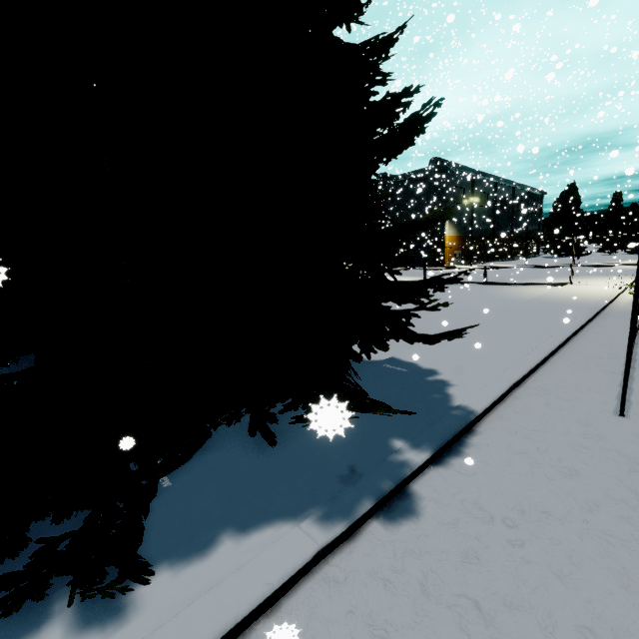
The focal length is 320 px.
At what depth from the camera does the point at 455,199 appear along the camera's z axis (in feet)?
172

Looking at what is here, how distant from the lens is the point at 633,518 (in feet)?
10.4

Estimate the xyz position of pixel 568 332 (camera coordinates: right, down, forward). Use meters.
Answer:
(7.27, 0.39, 9.33)

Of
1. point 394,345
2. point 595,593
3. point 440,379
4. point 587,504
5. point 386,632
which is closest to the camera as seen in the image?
point 386,632

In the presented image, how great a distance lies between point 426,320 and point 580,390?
23.4 ft

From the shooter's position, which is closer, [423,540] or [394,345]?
[423,540]

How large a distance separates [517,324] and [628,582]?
9379 mm

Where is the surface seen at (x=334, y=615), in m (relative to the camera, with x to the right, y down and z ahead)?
(0.12, 2.31, 2.50)

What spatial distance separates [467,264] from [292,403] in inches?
2372

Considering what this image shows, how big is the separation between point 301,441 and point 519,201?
3391 inches

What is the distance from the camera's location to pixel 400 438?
4551 mm

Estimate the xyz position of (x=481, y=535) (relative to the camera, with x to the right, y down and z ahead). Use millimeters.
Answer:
(1575, 2098, 3102)

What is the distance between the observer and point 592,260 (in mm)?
47531

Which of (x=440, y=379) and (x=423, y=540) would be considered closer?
(x=423, y=540)

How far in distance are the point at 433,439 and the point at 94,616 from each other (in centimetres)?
389

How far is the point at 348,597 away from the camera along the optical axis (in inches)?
103

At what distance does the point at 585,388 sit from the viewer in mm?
6090

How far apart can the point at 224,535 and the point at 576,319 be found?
12627 millimetres

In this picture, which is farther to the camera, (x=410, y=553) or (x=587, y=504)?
(x=587, y=504)

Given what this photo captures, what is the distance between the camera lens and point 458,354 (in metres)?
8.06

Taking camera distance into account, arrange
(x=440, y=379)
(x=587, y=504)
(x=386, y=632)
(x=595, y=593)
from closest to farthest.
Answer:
1. (x=386, y=632)
2. (x=595, y=593)
3. (x=587, y=504)
4. (x=440, y=379)

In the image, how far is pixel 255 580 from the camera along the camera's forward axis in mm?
2627

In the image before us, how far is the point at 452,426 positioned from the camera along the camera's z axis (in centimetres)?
471
